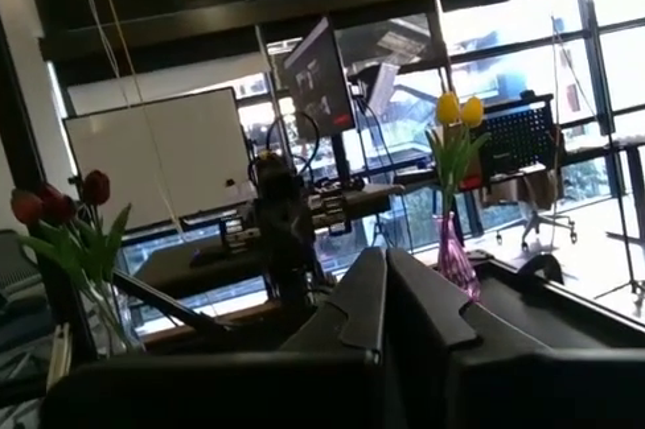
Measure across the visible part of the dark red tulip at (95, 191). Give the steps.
True size: about 4.4 cm
Endpoints: (94, 205), (98, 171)
Size in the image = sqrt((98 - 94)^2 + (205 - 171)^2) = 34 px
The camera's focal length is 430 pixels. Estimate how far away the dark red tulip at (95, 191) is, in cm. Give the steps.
Depth = focal length * true size / size in the image = 430 * 4.4 / 34 = 55.6 cm
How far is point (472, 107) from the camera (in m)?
0.673
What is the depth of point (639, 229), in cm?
310.5
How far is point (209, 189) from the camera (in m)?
3.127
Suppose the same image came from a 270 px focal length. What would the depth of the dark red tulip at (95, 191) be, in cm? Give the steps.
Depth = focal length * true size / size in the image = 270 * 4.4 / 34 = 34.9 cm
